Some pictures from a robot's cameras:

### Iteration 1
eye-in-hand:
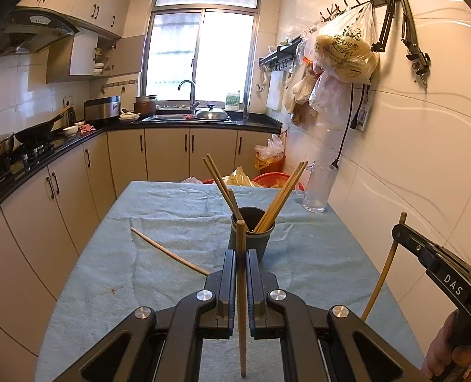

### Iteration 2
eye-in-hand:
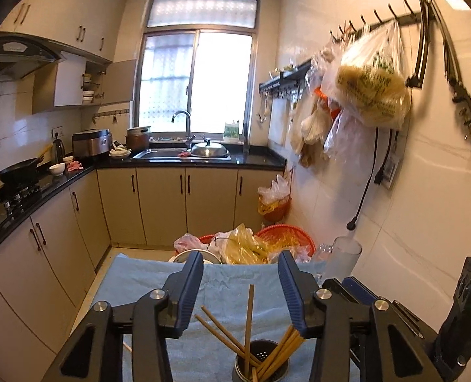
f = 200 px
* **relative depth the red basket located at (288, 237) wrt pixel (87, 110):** -22.4 inches
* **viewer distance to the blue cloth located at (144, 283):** 17.4 inches
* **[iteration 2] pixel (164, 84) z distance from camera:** 68.1 inches
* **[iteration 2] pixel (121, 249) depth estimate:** 59.7 inches
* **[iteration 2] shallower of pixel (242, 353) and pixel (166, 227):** pixel (242, 353)
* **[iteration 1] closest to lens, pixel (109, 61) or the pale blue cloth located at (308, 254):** the pale blue cloth located at (308, 254)
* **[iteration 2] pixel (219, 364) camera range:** 10.7 inches
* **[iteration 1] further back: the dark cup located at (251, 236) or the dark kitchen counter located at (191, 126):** the dark kitchen counter
